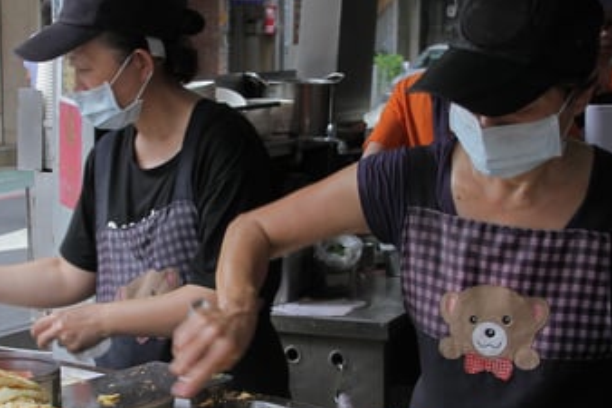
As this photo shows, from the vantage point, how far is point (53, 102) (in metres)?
4.83

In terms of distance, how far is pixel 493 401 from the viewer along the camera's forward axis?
2153mm

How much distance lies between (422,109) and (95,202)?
1488mm

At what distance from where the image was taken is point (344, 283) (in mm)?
4750

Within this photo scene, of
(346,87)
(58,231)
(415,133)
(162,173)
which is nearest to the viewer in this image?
(162,173)

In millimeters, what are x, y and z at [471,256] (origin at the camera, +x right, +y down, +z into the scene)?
(326, 104, 2190)

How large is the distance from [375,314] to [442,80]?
8.12ft

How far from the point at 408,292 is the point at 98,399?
67 cm

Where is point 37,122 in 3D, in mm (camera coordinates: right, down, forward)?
(-1204, -366, 4869)

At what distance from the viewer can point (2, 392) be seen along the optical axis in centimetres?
201

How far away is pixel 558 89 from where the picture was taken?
209 cm

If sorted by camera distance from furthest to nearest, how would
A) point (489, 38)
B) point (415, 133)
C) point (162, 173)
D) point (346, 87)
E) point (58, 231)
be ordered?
point (346, 87), point (58, 231), point (415, 133), point (162, 173), point (489, 38)

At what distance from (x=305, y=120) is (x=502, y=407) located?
3.46m

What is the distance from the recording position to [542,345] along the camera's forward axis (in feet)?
6.96

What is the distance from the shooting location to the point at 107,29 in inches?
106

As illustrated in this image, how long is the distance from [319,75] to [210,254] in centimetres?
365

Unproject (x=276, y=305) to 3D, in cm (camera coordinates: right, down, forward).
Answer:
(-12, 42, 450)

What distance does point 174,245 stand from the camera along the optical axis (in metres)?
2.67

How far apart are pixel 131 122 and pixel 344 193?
74 centimetres

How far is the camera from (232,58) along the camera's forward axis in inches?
800

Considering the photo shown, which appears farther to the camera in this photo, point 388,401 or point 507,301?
point 388,401

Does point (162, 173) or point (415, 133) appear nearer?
point (162, 173)

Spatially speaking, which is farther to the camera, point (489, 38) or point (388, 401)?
point (388, 401)
